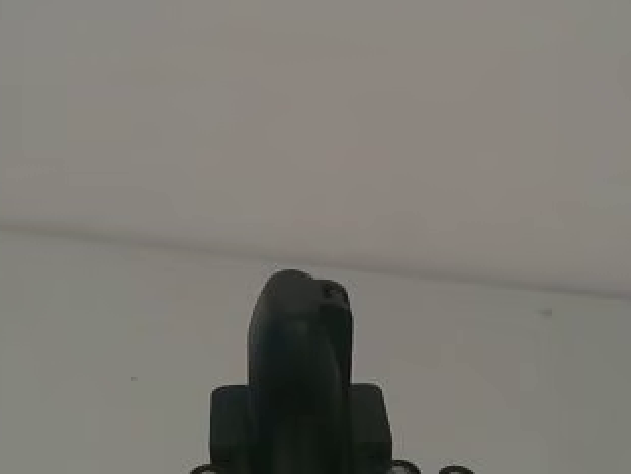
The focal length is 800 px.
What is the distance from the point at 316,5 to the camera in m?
0.463

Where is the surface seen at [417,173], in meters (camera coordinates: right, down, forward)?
(0.064, -0.040, 0.507)

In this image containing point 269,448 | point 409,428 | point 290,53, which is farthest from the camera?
point 290,53

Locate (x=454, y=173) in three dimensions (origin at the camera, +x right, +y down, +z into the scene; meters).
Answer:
(0.086, -0.040, 0.504)

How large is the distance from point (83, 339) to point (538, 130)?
11.45 inches

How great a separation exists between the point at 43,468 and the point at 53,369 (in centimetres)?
7.5

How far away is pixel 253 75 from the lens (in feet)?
1.608

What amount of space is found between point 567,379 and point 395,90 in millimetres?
193

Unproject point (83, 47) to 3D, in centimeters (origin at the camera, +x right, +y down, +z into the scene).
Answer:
(-14.6, -12.0, 49.5)

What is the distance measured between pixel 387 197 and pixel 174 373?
193 mm

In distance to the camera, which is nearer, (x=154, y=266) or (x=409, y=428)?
(x=409, y=428)

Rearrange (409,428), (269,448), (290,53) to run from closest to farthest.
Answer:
1. (269,448)
2. (409,428)
3. (290,53)

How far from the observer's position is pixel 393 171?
0.509 metres

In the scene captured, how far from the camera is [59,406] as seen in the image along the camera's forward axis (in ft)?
1.238

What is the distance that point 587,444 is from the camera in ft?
1.260

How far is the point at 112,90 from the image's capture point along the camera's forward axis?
19.97 inches

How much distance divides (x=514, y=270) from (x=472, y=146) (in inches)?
3.46

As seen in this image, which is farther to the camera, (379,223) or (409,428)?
(379,223)

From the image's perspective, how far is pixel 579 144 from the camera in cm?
48.4

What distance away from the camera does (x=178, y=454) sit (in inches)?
13.34

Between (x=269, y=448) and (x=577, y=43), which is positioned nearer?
(x=269, y=448)

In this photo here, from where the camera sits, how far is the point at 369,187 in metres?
0.515

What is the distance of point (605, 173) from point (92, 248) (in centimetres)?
32.9
